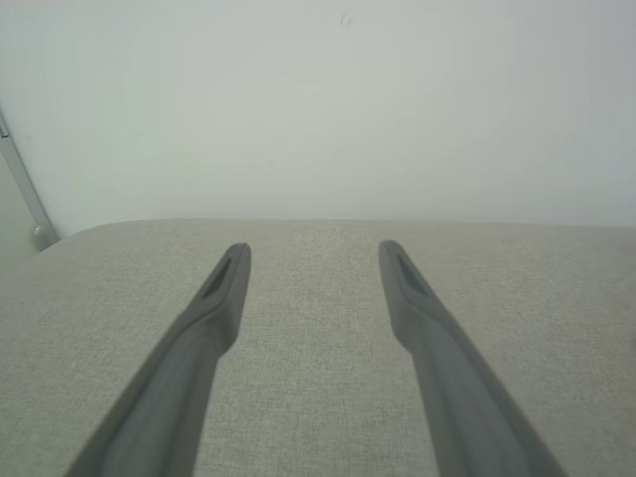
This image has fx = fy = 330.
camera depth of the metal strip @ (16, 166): 26.4 in.
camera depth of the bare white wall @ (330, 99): 21.4 in.
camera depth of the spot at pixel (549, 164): 21.8 in.
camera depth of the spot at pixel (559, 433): 7.4 in.
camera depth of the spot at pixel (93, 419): 8.3 in.
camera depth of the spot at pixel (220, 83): 21.7 in.
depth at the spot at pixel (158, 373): 2.6 in.
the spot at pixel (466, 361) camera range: 2.5 in.
